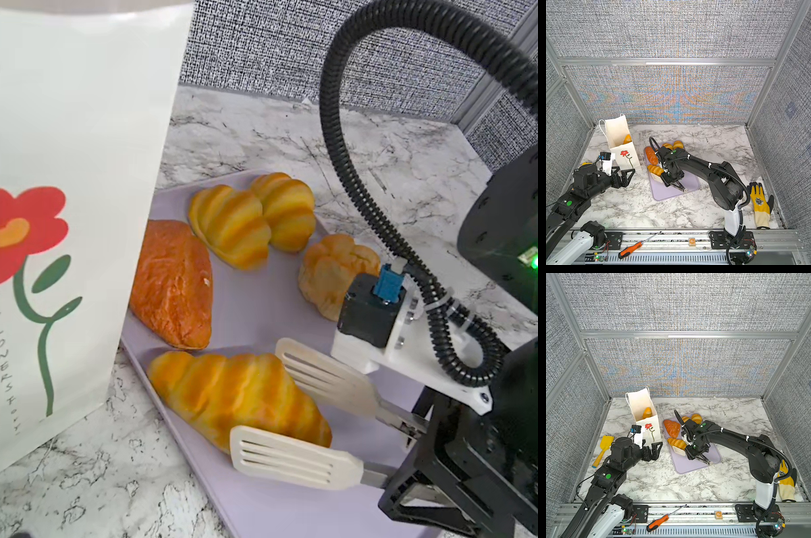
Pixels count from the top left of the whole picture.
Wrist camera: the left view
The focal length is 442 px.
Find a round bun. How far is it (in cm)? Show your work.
Position in the image: (336, 270)
Opposite edges: (306, 301), (357, 244)
Size in pixels = sqrt((357 - 306)**2 + (301 - 244)**2) = 76 px
Real size ~ 7.4 cm
Depth = focal length * real size / size in pixels = 442 * 7.4 / 76 = 43.0 cm
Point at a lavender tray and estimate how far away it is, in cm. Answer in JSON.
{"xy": [284, 531], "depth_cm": 32.3}
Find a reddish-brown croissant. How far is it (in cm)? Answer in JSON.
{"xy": [172, 284], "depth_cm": 35.1}
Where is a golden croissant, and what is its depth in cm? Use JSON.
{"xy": [238, 389], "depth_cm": 30.8}
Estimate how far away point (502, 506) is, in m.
0.225
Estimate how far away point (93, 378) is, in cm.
26.6
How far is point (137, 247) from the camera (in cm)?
19.6
